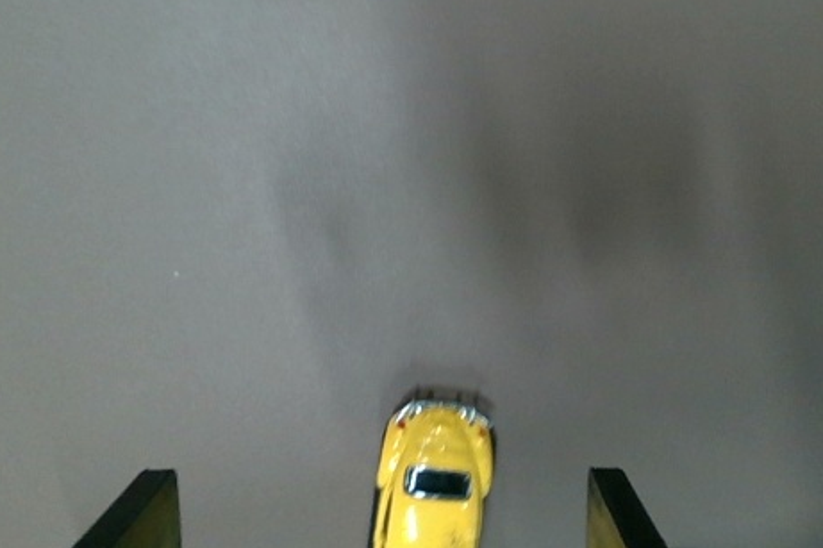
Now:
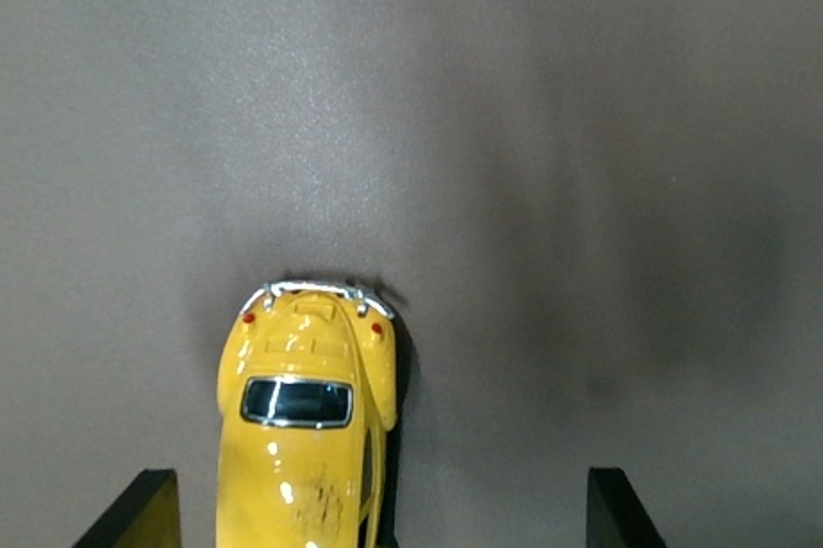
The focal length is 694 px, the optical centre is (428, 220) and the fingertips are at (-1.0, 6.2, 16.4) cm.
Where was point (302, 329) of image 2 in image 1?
[437, 434]
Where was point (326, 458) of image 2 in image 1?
[456, 519]
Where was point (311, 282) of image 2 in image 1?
[437, 394]
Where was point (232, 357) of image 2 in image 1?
[397, 448]
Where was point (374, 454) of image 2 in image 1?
[478, 514]
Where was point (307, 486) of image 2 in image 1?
[445, 536]
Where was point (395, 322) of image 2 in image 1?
[492, 428]
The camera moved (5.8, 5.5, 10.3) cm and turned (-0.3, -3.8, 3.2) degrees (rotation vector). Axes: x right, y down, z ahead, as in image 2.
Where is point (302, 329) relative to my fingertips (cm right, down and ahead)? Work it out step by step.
Match in image 1: (437, 434)
Lens distortion: small
Without the rotation = (437, 434) rotated by (0.3, 3.8, -3.2) degrees = (495, 429)
Parallax in x = 495 - 302 = 193 px
Pixels from centre = 495 - 428 = 67 px
Depth = (focal length * move right - pixels from centre * move ahead) / parallax = (694 * 5.8 - 67 * 10.3) / 193 = (4025.2 - 690.1) / 193 = 3335.1 / 193 = 17.3 cm
Right of the camera = (x - centre x) * depth / focal length = (302 - 428) * 17.3 / 694 = -3.1 cm
Down from the camera = (y - centre y) * depth / focal length = (329 - 220) * 17.3 / 694 = 2.7 cm
Offset = (right, down, depth) - fingertips = (-3.1, 2.7, 17.3) - (-1.0, 6.2, 16.4) = (-2.1, -3.5, 0.9) cm
If I closed now, would that point be between the fingertips? no
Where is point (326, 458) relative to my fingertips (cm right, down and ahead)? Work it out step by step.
Match in image 1: (456, 519)
Lens distortion: small
Without the rotation = (456, 519) rotated by (0.3, 3.8, -3.2) degrees = (519, 513)
Parallax in x = 519 - 326 = 193 px
Pixels from centre = 519 - 428 = 91 px
Depth = (focal length * move right - pixels from centre * move ahead) / parallax = (694 * 5.8 - 91 * 10.3) / 193 = (4025.2 - 937.3) / 193 = 3087.9 / 193 = 16.0 cm
Right of the camera = (x - centre x) * depth / focal length = (326 - 428) * 16.0 / 694 = -2.4 cm
Down from the camera = (y - centre y) * depth / focal length = (458 - 220) * 16.0 / 694 = 5.5 cm
Offset = (right, down, depth) - fingertips = (-2.4, 5.5, 16.0) - (-1.0, 6.2, 16.4) = (-1.4, -0.7, -0.4) cm
If I closed now, would that point be between the fingertips? yes
